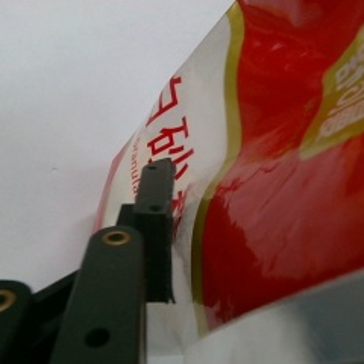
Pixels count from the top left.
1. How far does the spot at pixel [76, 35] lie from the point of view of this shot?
274 millimeters
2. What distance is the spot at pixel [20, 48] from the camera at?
247 millimeters
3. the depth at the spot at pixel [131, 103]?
261 millimeters
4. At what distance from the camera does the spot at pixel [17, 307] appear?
57 millimeters
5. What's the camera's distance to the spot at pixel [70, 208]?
204 millimeters
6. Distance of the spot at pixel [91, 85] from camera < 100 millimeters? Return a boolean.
False
